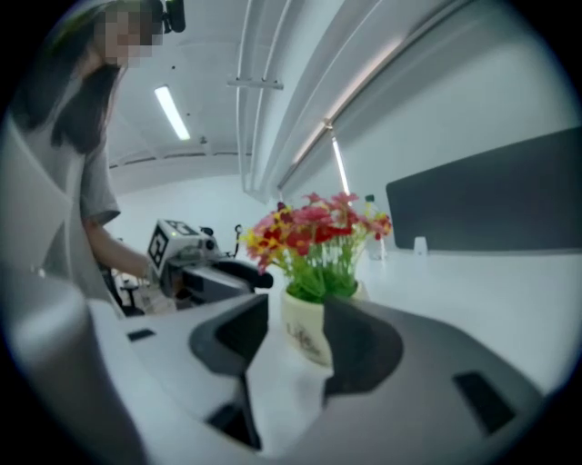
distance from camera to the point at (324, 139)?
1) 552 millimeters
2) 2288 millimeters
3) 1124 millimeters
3)
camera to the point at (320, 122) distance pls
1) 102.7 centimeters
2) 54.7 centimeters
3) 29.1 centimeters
1)
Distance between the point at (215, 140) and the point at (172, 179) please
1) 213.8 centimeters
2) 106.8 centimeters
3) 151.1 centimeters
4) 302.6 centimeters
3)
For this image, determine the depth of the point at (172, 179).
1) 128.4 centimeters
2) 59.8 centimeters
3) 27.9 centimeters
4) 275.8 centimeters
4)
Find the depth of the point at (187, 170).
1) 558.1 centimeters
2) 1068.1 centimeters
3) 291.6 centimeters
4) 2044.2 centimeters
3)
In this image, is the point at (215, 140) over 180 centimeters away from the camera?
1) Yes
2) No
1)
